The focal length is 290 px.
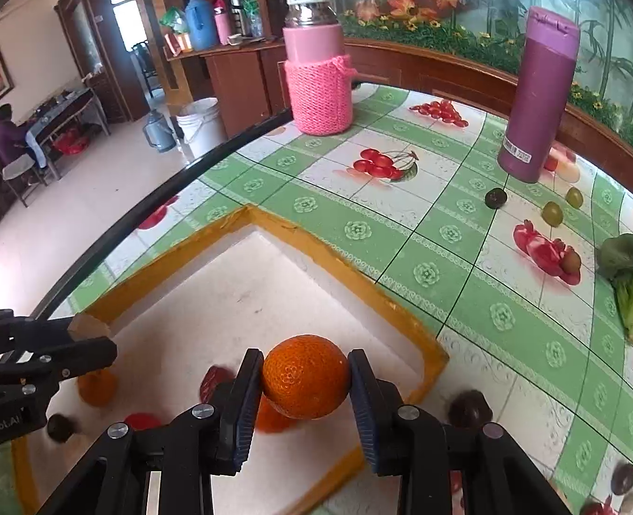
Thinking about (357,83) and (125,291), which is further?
(357,83)

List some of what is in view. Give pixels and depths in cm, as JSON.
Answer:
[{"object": "orange", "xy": [306, 377], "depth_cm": 9.7}, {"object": "dark fruit", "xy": [469, 408], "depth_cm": 12.7}]

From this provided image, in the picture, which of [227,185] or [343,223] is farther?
[227,185]

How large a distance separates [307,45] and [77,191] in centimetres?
272.2

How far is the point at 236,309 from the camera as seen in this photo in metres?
0.20

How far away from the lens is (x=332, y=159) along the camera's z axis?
31.2cm

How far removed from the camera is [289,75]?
296 mm

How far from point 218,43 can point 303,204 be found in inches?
60.32

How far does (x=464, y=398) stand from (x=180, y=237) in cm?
26.7

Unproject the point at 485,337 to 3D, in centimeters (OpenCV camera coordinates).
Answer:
(11.9, 5.3, 17.2)

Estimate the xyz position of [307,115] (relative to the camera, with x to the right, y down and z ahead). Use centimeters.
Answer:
(-1.0, -17.6, 32.8)

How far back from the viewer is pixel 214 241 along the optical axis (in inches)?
8.73

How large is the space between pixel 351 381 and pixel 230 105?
5.459ft

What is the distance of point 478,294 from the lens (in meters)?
0.19

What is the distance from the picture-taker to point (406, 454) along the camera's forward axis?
61 millimetres

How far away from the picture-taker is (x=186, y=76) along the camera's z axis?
5.029 ft

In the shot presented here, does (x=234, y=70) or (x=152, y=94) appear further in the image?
(x=152, y=94)

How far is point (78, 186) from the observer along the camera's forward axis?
196.0 centimetres
